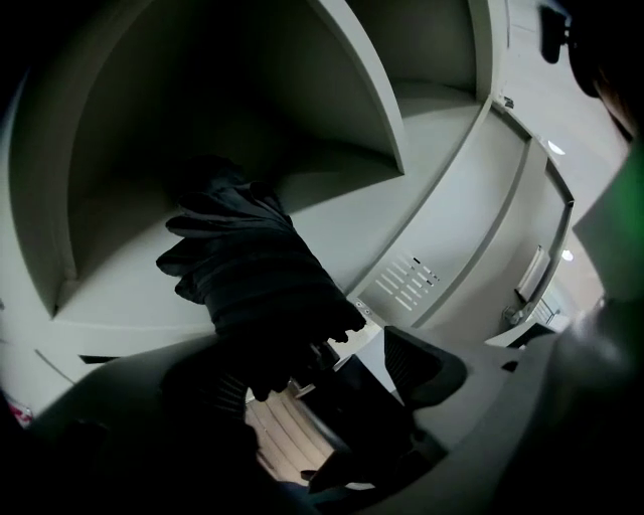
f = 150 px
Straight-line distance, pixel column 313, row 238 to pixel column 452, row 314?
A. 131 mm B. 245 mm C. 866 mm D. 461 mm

B. 245 mm

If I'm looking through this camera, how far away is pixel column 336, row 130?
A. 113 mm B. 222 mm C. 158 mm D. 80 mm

B. 222 mm

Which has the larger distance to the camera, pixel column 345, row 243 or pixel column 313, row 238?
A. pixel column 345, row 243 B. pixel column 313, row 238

B. pixel column 313, row 238

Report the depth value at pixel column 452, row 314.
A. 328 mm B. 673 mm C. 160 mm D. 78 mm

C. 160 mm

